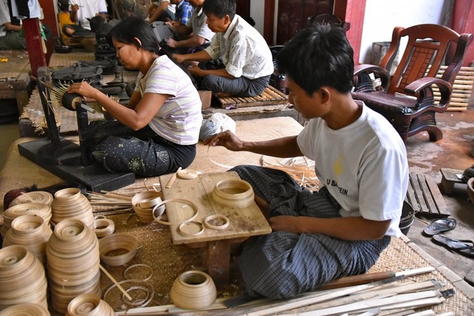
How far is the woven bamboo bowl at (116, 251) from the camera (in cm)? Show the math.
Opposite edges: (99, 248), (138, 248)
Actual size: about 21.6 cm
Size in pixels = 138 - 99 = 39 px
Focal length: about 410 px
Distance = focal length * actual size / size in pixels = 410 * 21.6 / 39 = 227.1 cm
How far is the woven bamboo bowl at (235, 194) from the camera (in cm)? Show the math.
Opposite edges: (211, 193), (254, 193)
Actual size: about 21.3 cm
Size in pixels = 254 - 211 = 43 px
Distance = focal length * actual size / size in pixels = 410 * 21.3 / 43 = 203.1 cm
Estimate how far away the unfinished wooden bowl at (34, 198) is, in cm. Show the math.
Opposite edges: (12, 200), (53, 199)
Actual size: about 22.3 cm
Size in pixels = sqrt((53 - 12)^2 + (200 - 199)^2) = 41 px
Distance = focal length * actual size / size in pixels = 410 * 22.3 / 41 = 223.0 cm
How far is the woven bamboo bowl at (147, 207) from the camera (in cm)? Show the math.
Opposite edges: (132, 206), (164, 206)
Actual size: about 19.5 cm
Size in pixels = 164 - 132 = 32 px
Distance = focal length * actual size / size in pixels = 410 * 19.5 / 32 = 249.8 cm
